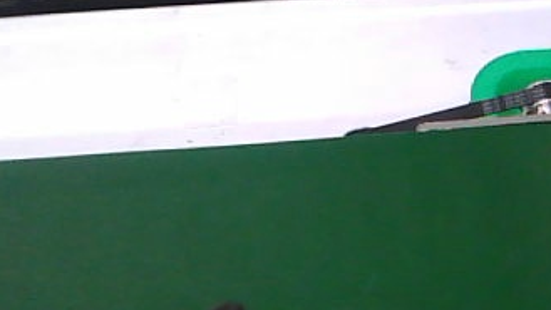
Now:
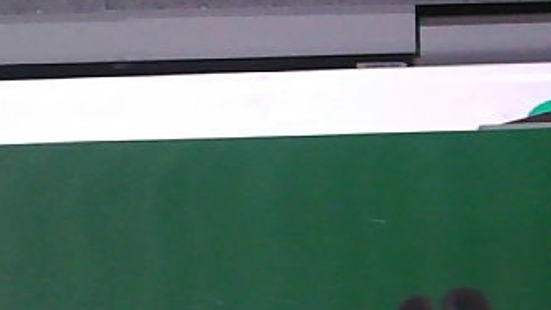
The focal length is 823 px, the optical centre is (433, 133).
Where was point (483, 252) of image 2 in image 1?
[422, 306]
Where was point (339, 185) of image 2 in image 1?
[258, 215]
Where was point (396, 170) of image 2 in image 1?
[323, 190]
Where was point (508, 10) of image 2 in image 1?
out of view
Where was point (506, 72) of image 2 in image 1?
[453, 1]
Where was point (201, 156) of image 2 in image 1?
[95, 179]
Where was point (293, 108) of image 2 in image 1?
[211, 57]
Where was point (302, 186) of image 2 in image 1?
[215, 219]
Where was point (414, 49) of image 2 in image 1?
out of view
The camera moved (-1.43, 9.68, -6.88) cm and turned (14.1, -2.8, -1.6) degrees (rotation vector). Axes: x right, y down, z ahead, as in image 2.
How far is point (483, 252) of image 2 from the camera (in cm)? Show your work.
Same point in image 1: (422, 306)
Lens distortion: small
Without the rotation = (422, 306) rotated by (-14.1, 2.8, 1.6) degrees = (455, 534)
Parallax in y = 534 - 252 = 282 px
Pixels from centre = 534 - 133 = 401 px
Depth = (focal length · move down - pixels from centre · move ahead) / parallax = (823 · 9.68 - 401 · (-6.88)) / 282 = (7966.64 - (-2758.88)) / 282 = 10725.52 / 282 = 38.0 cm
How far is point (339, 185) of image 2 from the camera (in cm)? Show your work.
Same point in image 1: (258, 215)
Lens distortion: small
Without the rotation = (258, 215) rotated by (-14.1, 2.8, 1.6) degrees = (286, 423)
Parallax in y = 423 - 185 = 238 px
Pixels from centre = 423 - 133 = 290 px
Depth = (focal length · move down - pixels from centre · move ahead) / parallax = (823 · 9.68 - 290 · (-6.88)) / 238 = (7966.64 - (-1995.2)) / 238 = 9961.84 / 238 = 41.9 cm
